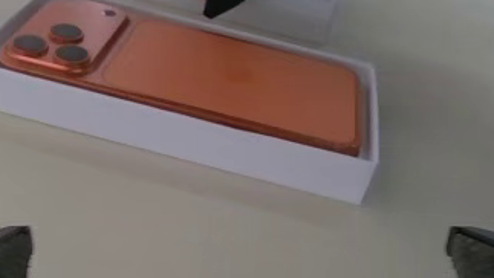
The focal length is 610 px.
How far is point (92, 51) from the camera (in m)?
0.268
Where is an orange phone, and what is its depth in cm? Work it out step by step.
Pixel: (81, 42)
Opposite edges: (21, 27), (363, 115)
Size in the image = √((363 − 21)² + (115 − 27)²) = 353 px
Physical size ≈ 15.8 cm
Depth = focal length × physical size ÷ size in the image = 610 × 15.8 ÷ 353 = 27.3 cm
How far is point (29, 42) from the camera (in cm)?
26.0
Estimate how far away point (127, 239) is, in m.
0.213
